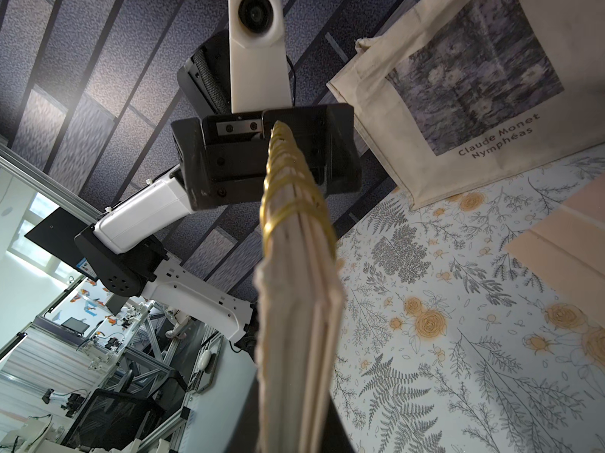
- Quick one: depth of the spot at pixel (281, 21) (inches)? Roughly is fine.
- Close to 7 inches.
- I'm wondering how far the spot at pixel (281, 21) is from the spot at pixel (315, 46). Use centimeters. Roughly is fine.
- Looks like 47 centimeters.
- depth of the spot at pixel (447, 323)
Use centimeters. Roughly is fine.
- I'd say 37 centimeters.
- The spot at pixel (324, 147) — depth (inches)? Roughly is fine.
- 9 inches.
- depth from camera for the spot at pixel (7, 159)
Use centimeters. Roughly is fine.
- Around 61 centimeters.
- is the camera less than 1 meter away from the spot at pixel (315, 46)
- Yes.
